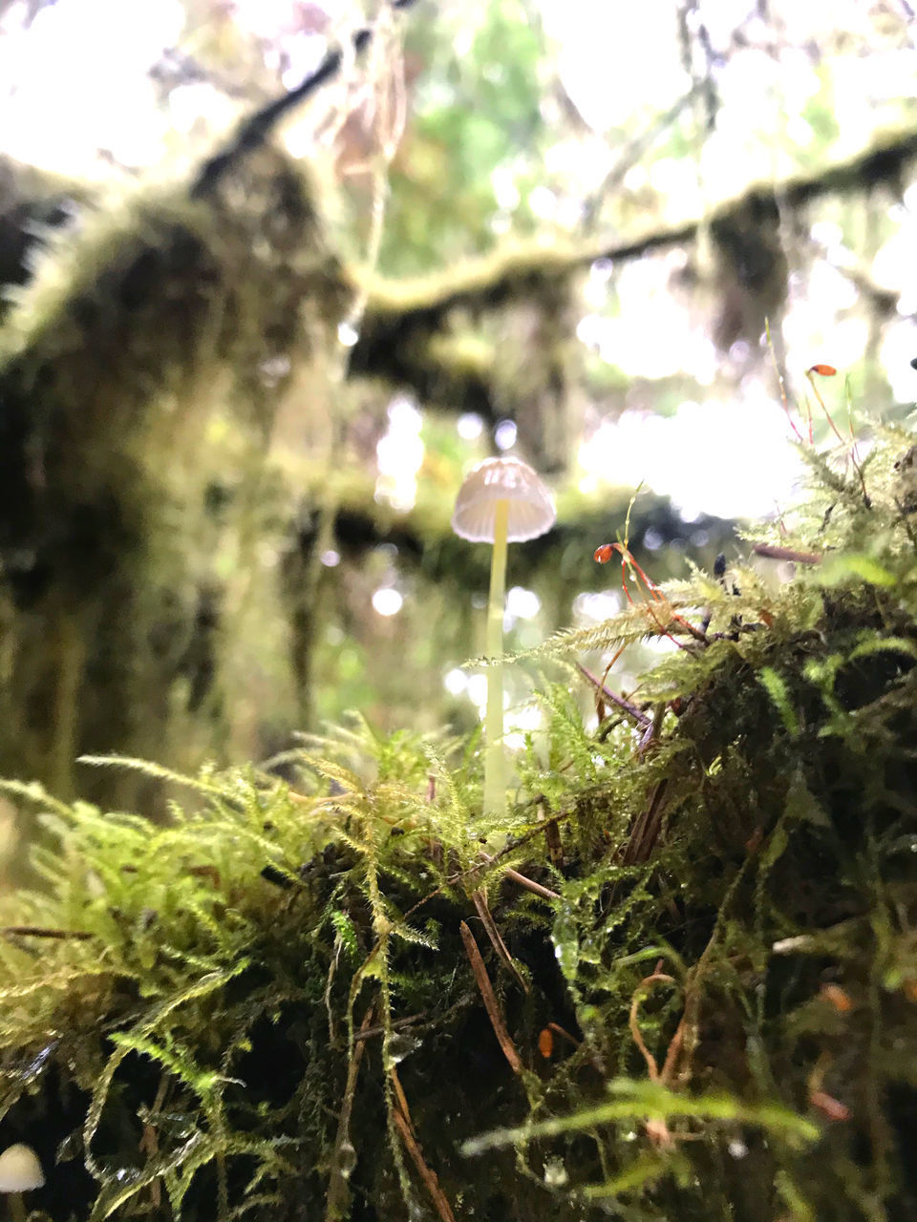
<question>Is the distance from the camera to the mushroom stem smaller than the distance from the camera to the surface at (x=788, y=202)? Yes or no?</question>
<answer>Yes.</answer>
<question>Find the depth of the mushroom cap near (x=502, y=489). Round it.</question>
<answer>8cm.</answer>
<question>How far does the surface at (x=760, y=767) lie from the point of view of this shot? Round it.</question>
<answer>4cm.</answer>
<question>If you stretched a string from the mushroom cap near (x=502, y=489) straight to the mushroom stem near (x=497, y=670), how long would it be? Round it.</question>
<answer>2cm.</answer>
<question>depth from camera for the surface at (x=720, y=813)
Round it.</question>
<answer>4cm.</answer>
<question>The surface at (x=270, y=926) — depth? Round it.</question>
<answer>6cm.</answer>
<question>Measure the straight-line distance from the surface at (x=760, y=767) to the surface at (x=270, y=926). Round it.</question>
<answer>3cm.</answer>
